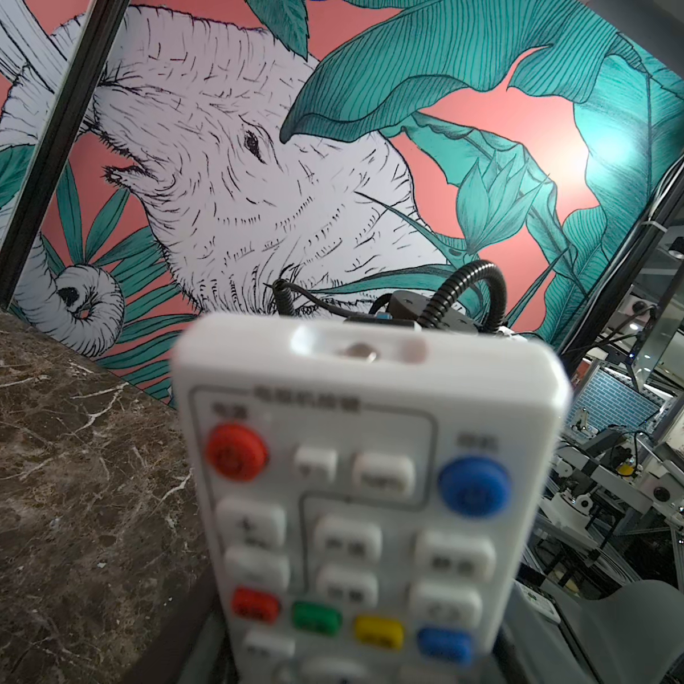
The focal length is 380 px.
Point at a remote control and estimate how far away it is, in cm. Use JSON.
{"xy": [370, 440], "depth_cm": 4.7}
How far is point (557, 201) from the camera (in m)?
0.71
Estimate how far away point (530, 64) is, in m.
0.66
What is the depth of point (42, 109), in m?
0.68
